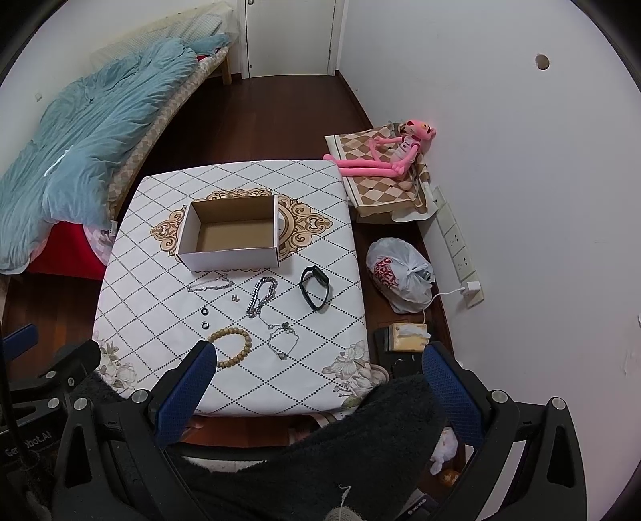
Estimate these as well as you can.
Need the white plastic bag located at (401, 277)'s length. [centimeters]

Probably 31.8 centimeters.

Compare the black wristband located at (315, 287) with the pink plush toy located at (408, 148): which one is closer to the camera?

Going with the black wristband.

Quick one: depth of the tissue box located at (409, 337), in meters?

I'd estimate 0.768 meters.

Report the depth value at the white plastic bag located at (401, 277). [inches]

Approximately 30.2 inches.

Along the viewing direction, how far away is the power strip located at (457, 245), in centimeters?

About 73.0 centimeters from the camera.

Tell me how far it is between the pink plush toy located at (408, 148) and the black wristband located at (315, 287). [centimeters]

Approximately 70.6 centimeters.

